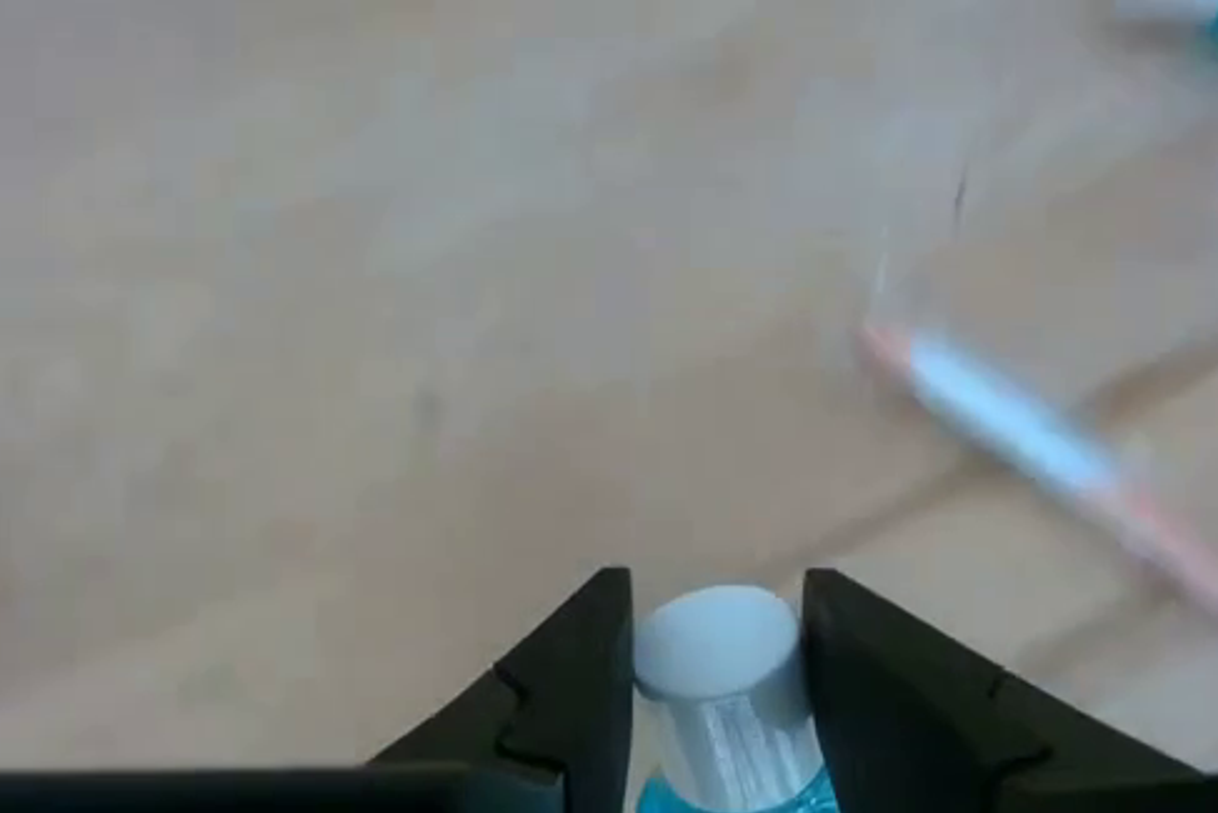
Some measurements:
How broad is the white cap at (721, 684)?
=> It measures about 18 millimetres.
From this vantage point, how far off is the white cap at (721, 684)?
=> Estimated at 96 millimetres.
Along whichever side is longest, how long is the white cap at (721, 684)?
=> Best guess, 29 millimetres.
